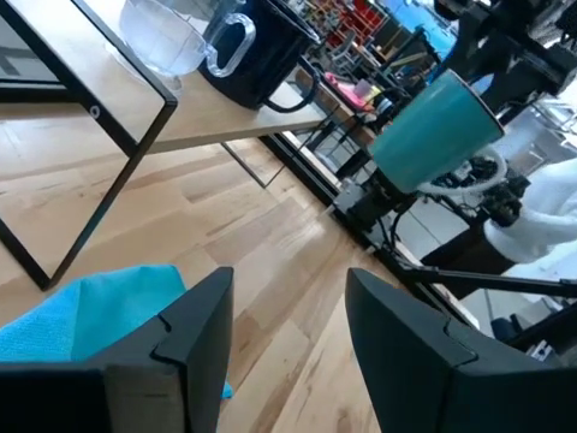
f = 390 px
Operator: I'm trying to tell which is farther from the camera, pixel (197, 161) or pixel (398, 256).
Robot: Pixel (398, 256)
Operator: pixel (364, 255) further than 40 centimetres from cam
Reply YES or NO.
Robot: YES
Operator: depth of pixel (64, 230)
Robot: About 32.4 centimetres
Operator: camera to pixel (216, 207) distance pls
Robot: About 51.6 centimetres
